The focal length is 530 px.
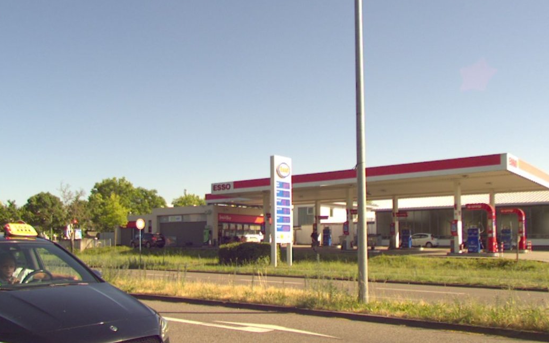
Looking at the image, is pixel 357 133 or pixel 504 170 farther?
pixel 504 170

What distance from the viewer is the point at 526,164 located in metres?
36.4

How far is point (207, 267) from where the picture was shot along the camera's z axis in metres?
33.0

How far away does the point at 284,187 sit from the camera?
1268 inches

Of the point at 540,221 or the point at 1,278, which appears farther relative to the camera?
the point at 540,221

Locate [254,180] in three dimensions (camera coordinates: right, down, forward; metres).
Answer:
(-1.68, 0.74, 43.00)

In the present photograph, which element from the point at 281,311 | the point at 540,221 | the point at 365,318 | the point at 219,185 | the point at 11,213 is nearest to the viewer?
the point at 365,318

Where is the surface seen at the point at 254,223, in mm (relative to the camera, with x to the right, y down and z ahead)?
(-2379, 5705, 60095)

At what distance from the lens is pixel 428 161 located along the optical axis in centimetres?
3511

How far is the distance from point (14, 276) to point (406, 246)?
4505 centimetres

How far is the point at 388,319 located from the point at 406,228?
40797 mm

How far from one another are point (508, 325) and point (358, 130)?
410 cm

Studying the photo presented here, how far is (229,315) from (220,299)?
1.41 metres

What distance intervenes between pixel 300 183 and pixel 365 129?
99.4ft

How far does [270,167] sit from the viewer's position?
31562 millimetres

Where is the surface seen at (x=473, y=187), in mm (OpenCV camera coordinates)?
(15386, 1359, 43459)

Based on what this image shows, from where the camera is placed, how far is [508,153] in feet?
108

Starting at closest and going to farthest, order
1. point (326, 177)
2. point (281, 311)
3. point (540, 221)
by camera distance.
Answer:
point (281, 311) → point (326, 177) → point (540, 221)

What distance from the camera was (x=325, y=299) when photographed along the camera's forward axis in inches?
400

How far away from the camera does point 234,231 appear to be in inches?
2267

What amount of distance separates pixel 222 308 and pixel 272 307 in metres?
1.05

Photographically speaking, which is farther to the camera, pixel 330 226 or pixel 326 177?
pixel 330 226

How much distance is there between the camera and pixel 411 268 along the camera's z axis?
28094 millimetres
